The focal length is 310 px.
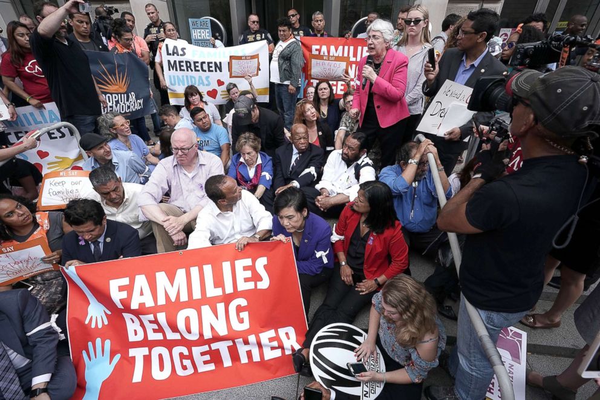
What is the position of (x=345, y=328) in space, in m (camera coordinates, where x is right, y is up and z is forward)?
(0.37, -1.05, 2.54)

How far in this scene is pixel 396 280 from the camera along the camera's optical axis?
202 cm

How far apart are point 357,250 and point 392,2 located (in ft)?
30.8

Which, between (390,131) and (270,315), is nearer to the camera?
(270,315)

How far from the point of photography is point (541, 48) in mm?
2062

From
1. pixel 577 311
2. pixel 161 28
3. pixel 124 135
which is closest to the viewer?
pixel 577 311

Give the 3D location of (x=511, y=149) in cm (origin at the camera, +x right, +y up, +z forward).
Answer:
(123, 29, 181)

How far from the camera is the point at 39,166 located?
15.1ft

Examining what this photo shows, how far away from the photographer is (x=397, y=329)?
2037 millimetres

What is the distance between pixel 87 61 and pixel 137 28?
628 cm

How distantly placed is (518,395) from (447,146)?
2.33 metres

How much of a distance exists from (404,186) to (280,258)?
1421 mm

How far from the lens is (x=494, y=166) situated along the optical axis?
5.13 ft

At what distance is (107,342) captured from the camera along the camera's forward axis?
8.00ft

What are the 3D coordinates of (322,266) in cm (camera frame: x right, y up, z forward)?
(22, -65, 305)

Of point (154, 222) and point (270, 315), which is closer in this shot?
point (270, 315)

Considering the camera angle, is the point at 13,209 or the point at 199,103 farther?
the point at 199,103

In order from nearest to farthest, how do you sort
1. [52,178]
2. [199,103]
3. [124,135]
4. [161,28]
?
[52,178] → [124,135] → [199,103] → [161,28]

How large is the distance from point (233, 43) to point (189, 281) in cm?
945

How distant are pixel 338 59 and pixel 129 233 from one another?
4.98 metres

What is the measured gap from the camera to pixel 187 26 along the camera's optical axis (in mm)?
10211

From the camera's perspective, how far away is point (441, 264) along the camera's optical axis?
114 inches

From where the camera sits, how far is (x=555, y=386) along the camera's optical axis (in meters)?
2.17
